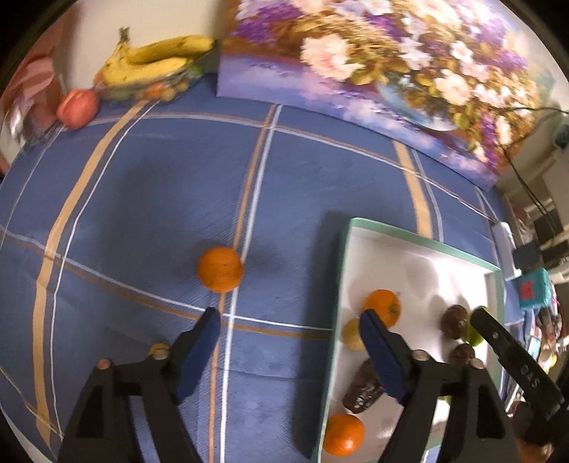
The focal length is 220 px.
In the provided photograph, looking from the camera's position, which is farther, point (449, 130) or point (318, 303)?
point (449, 130)

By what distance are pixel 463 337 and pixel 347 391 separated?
0.18 meters

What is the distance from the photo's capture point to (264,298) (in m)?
0.18

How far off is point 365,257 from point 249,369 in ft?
0.48

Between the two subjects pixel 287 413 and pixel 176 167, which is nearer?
pixel 287 413

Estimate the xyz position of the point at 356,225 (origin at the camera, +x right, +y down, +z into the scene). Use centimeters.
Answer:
(6.3, -2.2, 19.2)

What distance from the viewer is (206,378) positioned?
0.14 metres

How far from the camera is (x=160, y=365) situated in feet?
0.20

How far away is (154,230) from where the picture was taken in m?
0.17

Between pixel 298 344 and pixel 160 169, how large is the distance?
8.77 inches

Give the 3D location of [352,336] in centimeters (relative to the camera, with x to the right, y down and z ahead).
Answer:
(5.2, 6.8, 15.8)

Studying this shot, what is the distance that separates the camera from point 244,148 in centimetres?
22.4

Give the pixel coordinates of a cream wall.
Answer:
(92,32)

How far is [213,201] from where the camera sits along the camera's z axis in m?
0.20

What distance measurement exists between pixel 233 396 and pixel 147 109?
38.2 centimetres

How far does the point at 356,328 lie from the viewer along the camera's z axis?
0.522 ft

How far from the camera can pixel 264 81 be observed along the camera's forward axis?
0.794 feet

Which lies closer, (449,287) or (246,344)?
(246,344)
